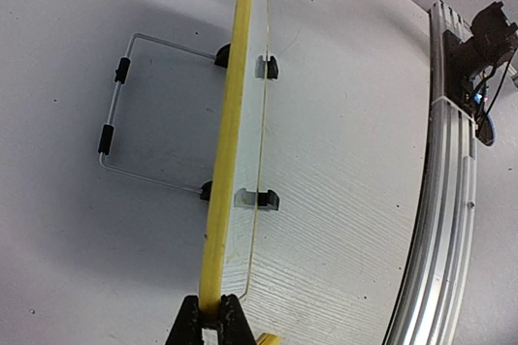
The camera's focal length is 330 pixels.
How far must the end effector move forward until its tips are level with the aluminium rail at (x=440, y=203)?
The gripper's remaining advance to be level with the aluminium rail at (x=440, y=203) is 22.9 centimetres.

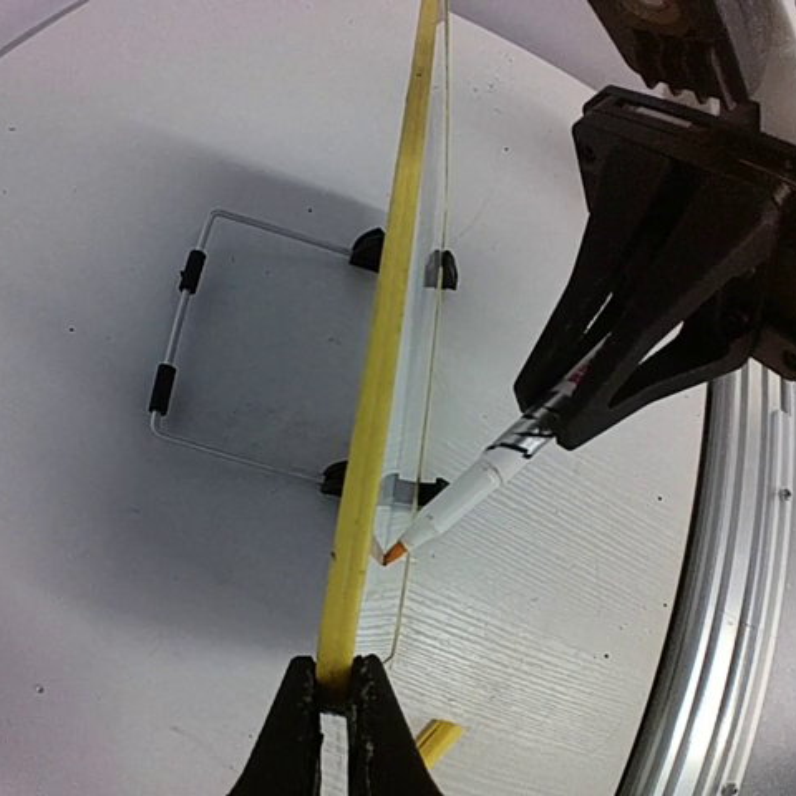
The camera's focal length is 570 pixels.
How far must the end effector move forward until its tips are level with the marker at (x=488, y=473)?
The gripper's remaining advance to be level with the marker at (x=488, y=473) is 5.0 centimetres.

